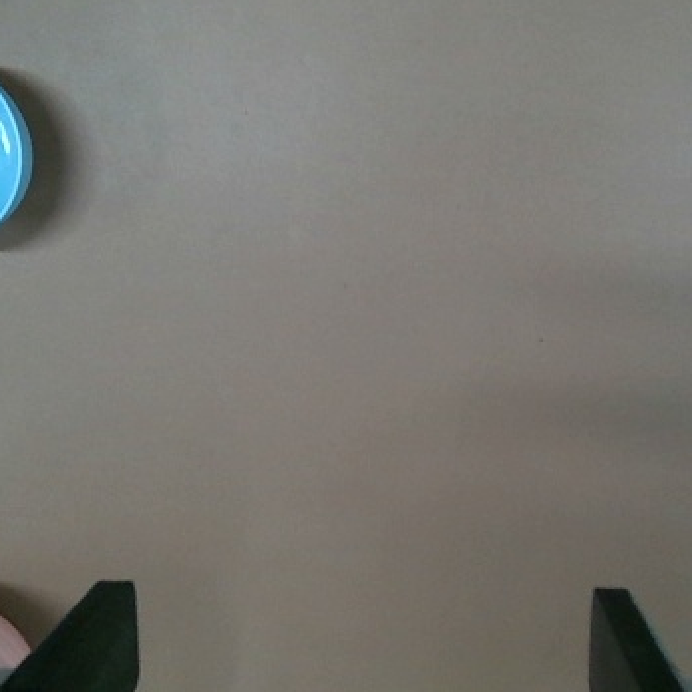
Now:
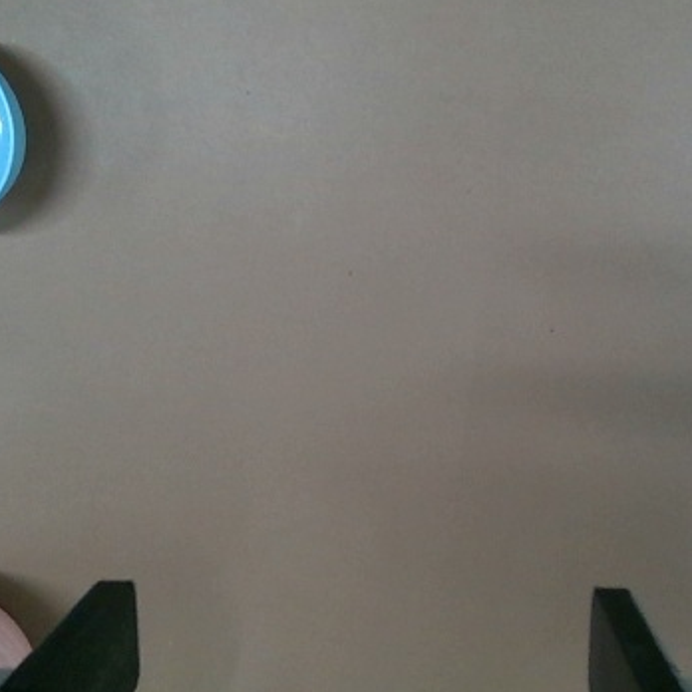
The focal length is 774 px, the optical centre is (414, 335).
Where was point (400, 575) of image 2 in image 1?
[396, 582]
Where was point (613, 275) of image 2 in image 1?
[599, 286]
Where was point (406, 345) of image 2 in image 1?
[400, 355]
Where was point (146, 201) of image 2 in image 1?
[147, 218]
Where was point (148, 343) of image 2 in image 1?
[149, 355]
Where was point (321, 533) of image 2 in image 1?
[318, 541]
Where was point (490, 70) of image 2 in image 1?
[477, 90]
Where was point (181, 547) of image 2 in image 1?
[181, 556]
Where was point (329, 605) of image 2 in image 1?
[326, 612]
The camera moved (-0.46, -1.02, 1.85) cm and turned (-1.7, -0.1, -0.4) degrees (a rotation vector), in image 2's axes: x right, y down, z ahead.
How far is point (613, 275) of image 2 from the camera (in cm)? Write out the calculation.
In image 1: (599, 286)
Lens distortion: small
With the camera's turn undone = (599, 286) rotated by (1.7, 0.1, 0.4) degrees = (601, 264)
Parallax in x = 601 - 613 = -12 px
Pixels from centre = 601 - 414 = 187 px
Depth = (focal length * move right - pixels from centre * move ahead) / parallax = (774 * (-0.46) - 187 * 1.85) / (-12) = (-356.04 - 345.95) / (-12) = -701.99 / (-12) = 58.5 cm
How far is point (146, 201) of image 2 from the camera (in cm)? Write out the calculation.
In image 1: (147, 218)
Lens distortion: small
With the camera's turn undone = (147, 218) rotated by (1.7, 0.1, 0.4) degrees = (148, 193)
Parallax in y = 193 - 201 = -8 px, too small to triangulate
Depth by eye: about 56.5 cm
